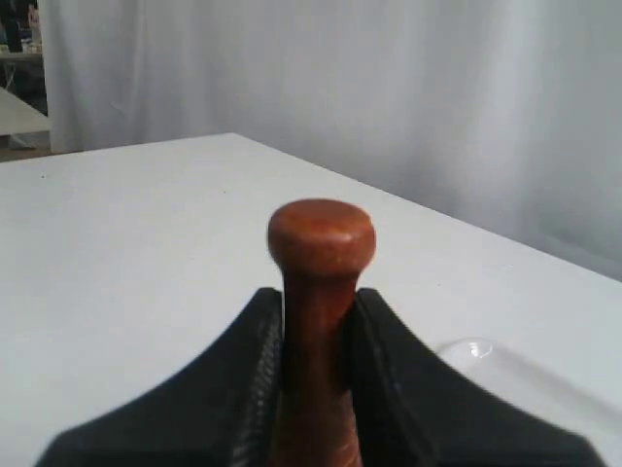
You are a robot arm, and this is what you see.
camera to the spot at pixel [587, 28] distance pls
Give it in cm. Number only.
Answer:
55.6
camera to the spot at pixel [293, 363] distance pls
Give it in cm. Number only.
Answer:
8.0
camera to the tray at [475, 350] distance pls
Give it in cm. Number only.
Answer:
39.6
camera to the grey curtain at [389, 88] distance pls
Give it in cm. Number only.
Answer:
74.5
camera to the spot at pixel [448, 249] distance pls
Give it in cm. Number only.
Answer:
56.9
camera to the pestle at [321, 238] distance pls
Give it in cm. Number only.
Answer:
10.4
